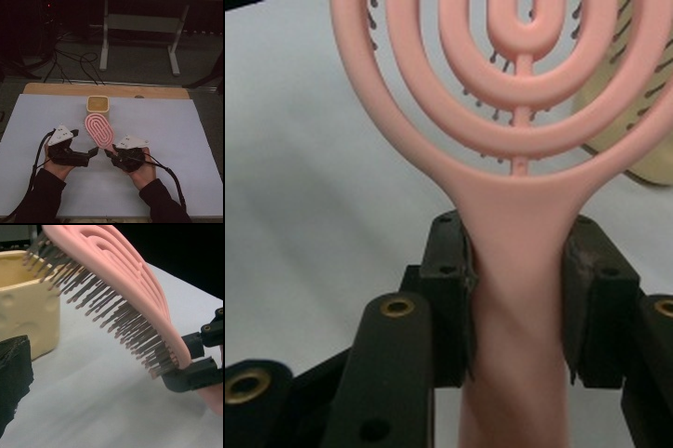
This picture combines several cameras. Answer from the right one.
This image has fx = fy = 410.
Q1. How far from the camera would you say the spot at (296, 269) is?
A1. 20.9cm

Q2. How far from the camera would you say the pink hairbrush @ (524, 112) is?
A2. 8.0cm

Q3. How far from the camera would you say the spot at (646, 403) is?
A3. 6.6cm

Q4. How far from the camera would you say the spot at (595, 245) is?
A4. 8.4cm

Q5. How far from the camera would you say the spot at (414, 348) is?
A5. 6.1cm

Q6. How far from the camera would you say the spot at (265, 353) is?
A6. 18.2cm

